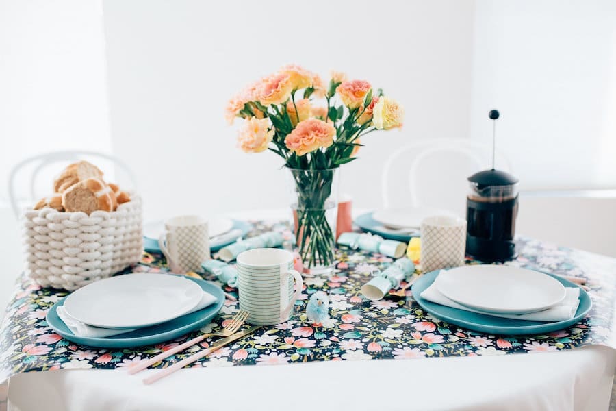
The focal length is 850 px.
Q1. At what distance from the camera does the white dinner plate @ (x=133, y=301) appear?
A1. 1.40 meters.

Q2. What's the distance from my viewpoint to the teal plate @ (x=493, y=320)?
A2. 1.34 meters.

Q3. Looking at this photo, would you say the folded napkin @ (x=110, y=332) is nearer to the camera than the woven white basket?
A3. Yes.

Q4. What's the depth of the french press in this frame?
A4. 1.61 meters.

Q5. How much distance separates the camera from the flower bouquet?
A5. 1.46 meters.

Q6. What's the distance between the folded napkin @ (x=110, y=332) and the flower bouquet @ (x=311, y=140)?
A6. 0.46 meters.

